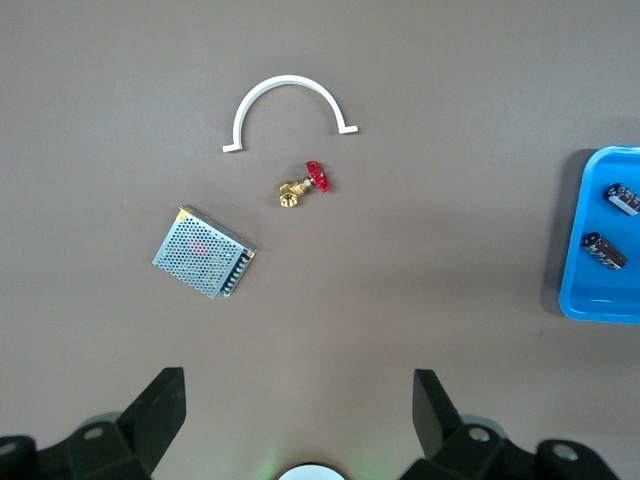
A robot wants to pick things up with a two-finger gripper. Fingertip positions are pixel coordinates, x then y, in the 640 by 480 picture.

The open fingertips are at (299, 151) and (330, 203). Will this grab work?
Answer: Yes

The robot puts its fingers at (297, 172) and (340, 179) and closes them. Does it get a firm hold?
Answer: No

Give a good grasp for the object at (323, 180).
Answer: [[307, 182], [329, 169]]

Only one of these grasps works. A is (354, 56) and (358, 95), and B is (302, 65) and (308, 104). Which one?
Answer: B

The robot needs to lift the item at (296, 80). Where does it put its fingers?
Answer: [[280, 71], [283, 93]]

